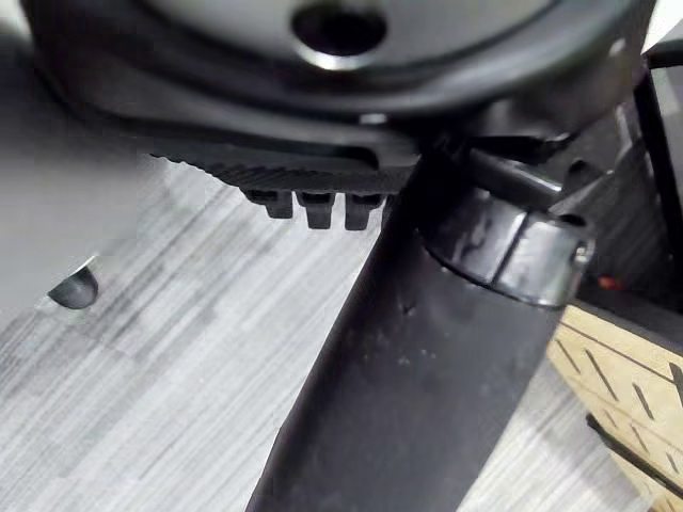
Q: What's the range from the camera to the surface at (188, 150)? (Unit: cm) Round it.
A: It's about 6 cm away.
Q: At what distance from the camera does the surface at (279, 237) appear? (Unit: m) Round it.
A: Looks like 0.65 m.
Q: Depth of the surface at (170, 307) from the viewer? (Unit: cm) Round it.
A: I'd say 63 cm.
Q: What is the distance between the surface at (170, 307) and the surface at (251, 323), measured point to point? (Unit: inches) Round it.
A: ~6 in
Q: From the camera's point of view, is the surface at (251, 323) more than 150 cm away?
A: No
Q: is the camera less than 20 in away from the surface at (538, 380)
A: No
